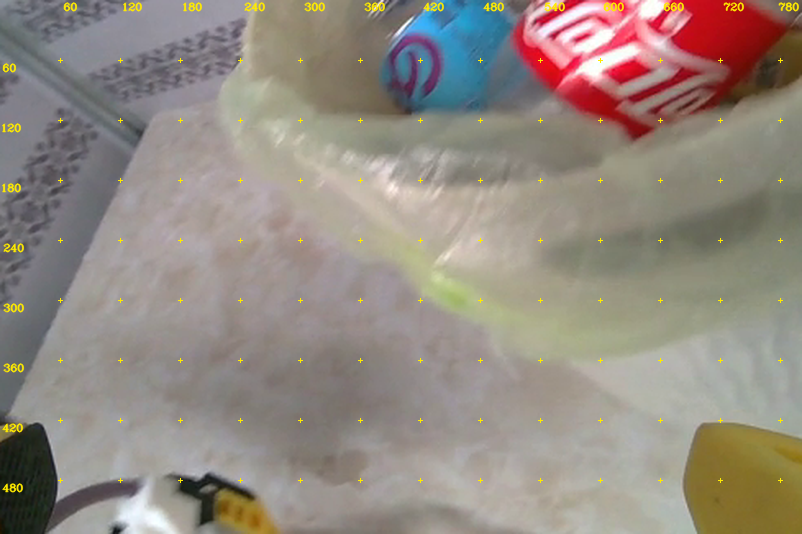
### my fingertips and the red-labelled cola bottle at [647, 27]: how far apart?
Approx. 12.9 cm.

